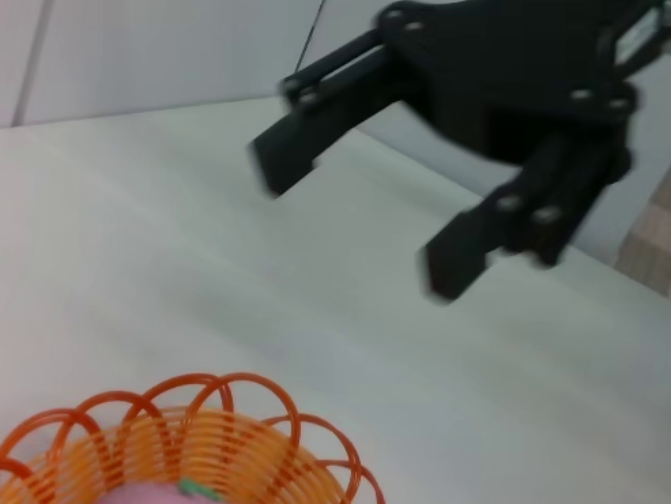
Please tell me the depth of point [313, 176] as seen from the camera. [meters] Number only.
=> 0.684
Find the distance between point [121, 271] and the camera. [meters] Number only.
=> 0.442
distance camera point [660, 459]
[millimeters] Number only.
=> 498
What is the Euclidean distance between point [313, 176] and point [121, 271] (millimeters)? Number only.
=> 270
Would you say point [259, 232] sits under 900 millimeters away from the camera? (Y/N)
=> Y
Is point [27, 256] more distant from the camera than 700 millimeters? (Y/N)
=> N
